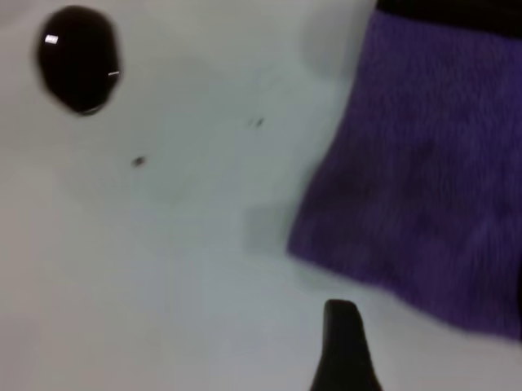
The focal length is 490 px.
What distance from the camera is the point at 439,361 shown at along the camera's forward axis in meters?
0.227

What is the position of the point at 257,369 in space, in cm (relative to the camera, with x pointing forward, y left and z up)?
(23.6, 0.0, -8.1)

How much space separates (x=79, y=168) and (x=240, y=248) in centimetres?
8.1

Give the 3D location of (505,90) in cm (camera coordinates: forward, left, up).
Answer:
(18.5, -9.2, 4.1)

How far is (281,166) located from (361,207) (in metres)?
0.039

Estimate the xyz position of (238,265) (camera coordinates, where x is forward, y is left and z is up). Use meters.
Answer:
(0.227, 0.009, -0.030)

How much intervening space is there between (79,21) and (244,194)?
10.2cm

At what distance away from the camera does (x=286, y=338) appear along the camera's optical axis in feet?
0.760

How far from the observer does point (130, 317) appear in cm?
23.7

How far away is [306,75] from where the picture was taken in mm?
209

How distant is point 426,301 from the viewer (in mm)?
206

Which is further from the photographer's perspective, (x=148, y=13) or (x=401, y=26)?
(x=148, y=13)

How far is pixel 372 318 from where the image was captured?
0.226m

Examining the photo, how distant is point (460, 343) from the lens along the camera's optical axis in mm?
224

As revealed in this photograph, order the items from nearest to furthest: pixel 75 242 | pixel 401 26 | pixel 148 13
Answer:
1. pixel 401 26
2. pixel 148 13
3. pixel 75 242

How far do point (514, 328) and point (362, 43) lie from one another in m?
0.130

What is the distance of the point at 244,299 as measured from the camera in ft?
0.755

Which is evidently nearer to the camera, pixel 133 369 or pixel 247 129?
pixel 247 129

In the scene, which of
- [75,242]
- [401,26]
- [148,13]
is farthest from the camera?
[75,242]

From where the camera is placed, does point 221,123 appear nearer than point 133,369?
Yes

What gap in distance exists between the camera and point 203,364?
0.238 m

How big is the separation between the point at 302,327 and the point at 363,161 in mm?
82
